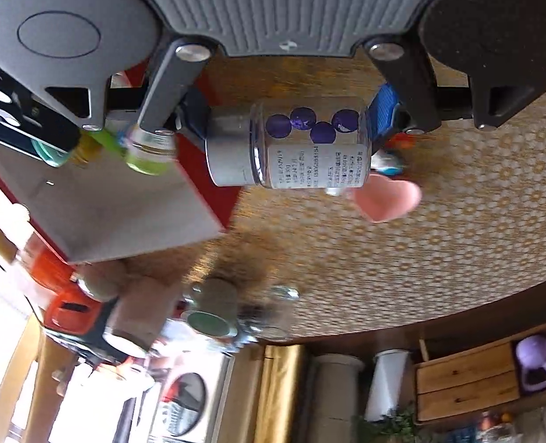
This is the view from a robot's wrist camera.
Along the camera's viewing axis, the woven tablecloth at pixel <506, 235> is fifteen inches out.
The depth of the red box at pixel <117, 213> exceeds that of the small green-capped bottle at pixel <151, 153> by five inches.
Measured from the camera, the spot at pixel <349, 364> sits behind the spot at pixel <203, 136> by sixty-three inches.
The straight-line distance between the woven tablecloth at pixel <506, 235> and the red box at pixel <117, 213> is twenty-one inches.
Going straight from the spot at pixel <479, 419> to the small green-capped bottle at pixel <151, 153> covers sixty-seven inches.
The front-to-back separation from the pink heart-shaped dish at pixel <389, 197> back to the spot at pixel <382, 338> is forty-eight inches.
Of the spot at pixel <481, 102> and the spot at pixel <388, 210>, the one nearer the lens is the spot at pixel <481, 102>.
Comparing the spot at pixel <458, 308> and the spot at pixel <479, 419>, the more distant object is the spot at pixel <479, 419>.
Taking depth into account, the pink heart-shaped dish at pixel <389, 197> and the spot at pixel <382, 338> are fifty-six inches apart.
